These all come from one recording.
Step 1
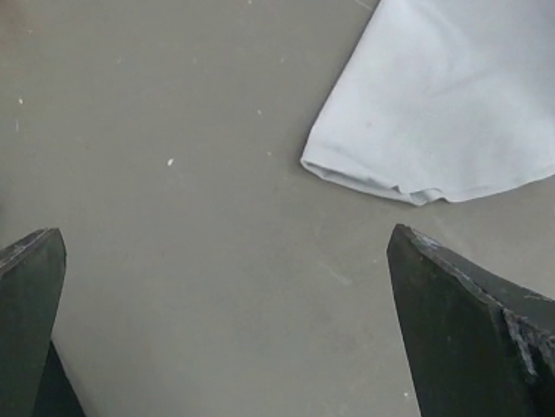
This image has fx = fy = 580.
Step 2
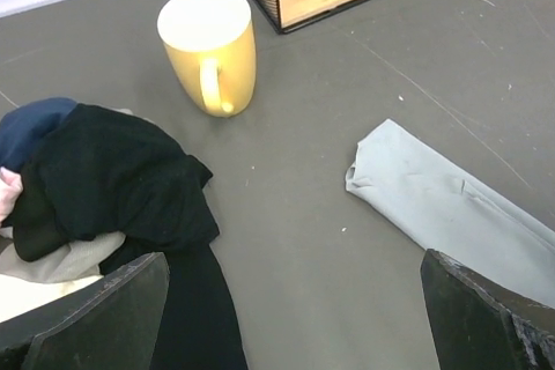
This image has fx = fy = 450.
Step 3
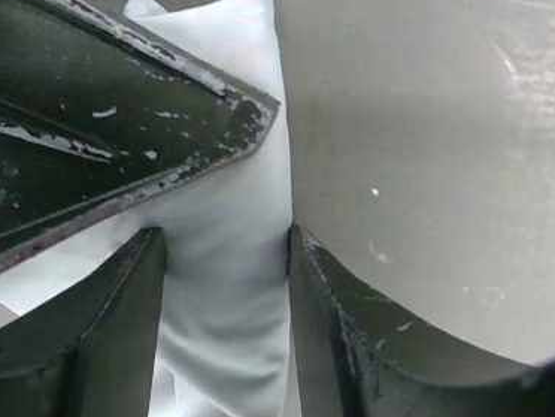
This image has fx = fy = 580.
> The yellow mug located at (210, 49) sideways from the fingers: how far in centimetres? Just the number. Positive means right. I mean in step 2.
-6.9
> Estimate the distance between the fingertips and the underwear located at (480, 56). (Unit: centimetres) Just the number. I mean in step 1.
28.8
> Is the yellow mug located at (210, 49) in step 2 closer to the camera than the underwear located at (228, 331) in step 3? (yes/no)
No.
